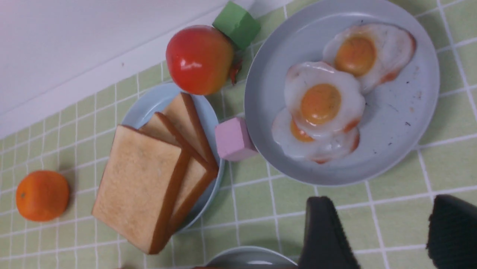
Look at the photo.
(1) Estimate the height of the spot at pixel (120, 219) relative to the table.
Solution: Measured up from the table, the spot at pixel (120, 219) is at 5.2 cm.
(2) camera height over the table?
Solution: The lens's height over the table is 32.1 cm.
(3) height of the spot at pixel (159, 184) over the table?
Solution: The spot at pixel (159, 184) is 5.3 cm above the table.
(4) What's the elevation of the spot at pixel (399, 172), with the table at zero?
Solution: Relative to the table, the height of the spot at pixel (399, 172) is 0.0 cm.
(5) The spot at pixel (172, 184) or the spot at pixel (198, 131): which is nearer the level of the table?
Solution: The one that's lower is the spot at pixel (198, 131).
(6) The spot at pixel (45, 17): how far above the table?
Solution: The spot at pixel (45, 17) is 11.3 cm above the table.
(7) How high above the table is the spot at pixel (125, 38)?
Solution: The spot at pixel (125, 38) is 2.1 cm above the table.
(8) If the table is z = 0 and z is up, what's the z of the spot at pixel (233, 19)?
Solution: The spot at pixel (233, 19) is 3.4 cm above the table.
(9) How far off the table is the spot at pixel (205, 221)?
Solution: Measured up from the table, the spot at pixel (205, 221) is at 0.0 cm.
